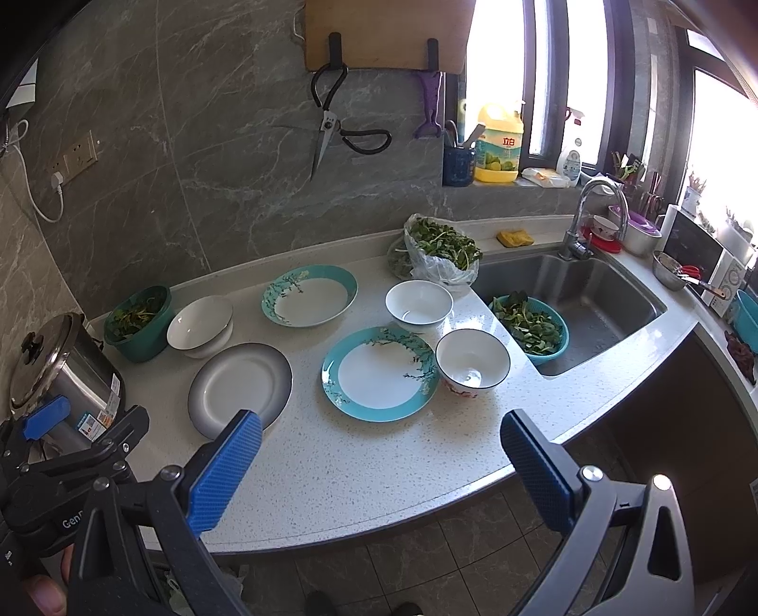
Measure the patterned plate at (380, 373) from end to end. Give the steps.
Physical span: about 18.3 cm
Edge pixels: (324, 388), (434, 361)
Span in pixels = sqrt((434 - 324)^2 + (388 - 361)^2) = 113 px
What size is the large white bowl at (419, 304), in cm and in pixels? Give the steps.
Physical span: about 12.3 cm
Edge pixels: (390, 312), (449, 294)
Span in pixels = sqrt((449 - 390)^2 + (312 - 294)^2) = 62 px
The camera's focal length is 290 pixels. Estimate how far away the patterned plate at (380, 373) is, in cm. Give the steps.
Distance from the camera = focal length * physical span / span in pixels = 290 * 18.3 / 113 = 47.0 cm
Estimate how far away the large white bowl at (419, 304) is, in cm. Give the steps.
Distance from the camera = focal length * physical span / span in pixels = 290 * 12.3 / 62 = 57.5 cm
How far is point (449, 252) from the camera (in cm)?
60.2
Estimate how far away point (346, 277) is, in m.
0.64
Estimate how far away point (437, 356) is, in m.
0.43
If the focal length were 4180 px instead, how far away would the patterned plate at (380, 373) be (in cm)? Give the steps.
Distance from the camera = focal length * physical span / span in pixels = 4180 * 18.3 / 113 = 676.9 cm
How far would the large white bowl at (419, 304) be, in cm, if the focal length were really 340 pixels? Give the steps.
Distance from the camera = focal length * physical span / span in pixels = 340 * 12.3 / 62 = 67.5 cm
